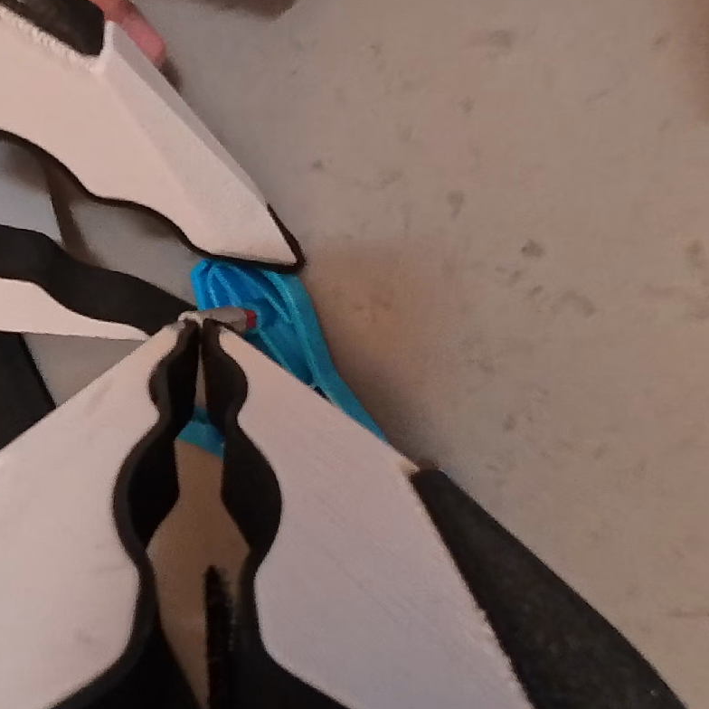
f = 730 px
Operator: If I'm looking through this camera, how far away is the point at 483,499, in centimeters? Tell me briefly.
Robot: Seen from the camera, the point at 483,499 lies at a depth of 17.2 cm.
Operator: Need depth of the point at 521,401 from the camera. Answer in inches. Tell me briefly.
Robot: The depth of the point at 521,401 is 6.4 in.
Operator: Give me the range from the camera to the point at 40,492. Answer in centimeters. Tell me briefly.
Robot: From where the picture was taken, the point at 40,492 is about 8.4 cm away.
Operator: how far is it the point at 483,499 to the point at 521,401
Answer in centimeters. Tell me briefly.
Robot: The point at 483,499 and the point at 521,401 are 2.6 cm apart.
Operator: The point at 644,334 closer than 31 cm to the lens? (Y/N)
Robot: Y
